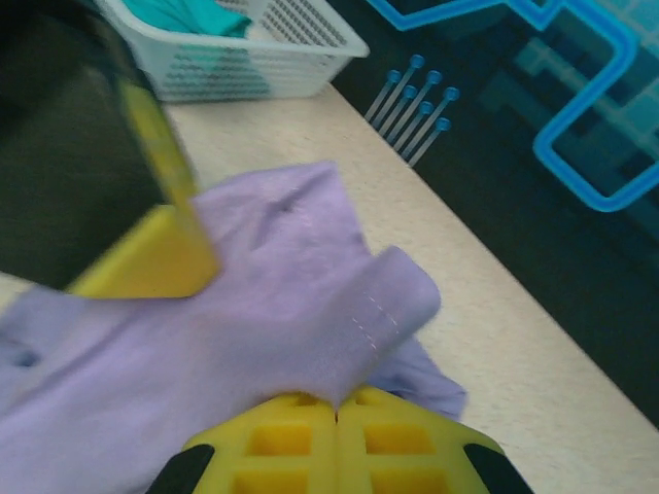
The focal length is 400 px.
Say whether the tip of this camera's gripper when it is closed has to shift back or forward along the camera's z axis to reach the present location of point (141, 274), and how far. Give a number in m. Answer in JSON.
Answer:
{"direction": "forward", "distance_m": 0.018}

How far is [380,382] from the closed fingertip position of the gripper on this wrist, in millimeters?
269

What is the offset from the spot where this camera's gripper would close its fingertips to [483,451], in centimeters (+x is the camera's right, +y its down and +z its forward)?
(2.2, -0.4, -3.2)

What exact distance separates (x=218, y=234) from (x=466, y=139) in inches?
20.51

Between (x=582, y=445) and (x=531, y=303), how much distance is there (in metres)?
0.190

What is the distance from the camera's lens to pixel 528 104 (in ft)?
1.669

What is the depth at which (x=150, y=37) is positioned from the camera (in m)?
0.358

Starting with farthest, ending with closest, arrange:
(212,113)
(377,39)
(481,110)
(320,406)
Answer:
(377,39) → (481,110) → (212,113) → (320,406)

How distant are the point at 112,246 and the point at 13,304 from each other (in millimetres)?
225

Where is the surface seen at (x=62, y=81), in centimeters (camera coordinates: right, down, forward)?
(-5.8, -3.7, 8.7)

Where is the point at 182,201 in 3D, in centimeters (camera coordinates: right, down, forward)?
(-4.2, -1.4, 11.5)

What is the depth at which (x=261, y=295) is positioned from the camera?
0.405 feet

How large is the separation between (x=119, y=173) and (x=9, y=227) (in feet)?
0.099

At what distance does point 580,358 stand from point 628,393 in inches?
2.92

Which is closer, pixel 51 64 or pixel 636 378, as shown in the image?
pixel 51 64

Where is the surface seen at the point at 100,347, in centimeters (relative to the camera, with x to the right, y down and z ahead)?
(-7.7, 3.2, 13.3)

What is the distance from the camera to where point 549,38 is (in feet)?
1.556

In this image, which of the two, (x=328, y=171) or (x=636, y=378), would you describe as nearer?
(x=328, y=171)

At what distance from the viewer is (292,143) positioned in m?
0.537

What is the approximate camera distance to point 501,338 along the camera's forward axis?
0.488m

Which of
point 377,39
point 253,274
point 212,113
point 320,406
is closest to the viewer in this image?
point 320,406

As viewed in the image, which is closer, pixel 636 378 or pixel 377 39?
pixel 636 378

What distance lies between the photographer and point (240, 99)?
538 mm

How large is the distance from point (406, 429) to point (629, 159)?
52.6cm

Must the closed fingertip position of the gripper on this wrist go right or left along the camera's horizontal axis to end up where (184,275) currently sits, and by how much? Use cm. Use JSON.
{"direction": "left", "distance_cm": 4.6}

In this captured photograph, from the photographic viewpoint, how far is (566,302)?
1.791 feet

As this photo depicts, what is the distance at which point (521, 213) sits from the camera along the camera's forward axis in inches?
21.75
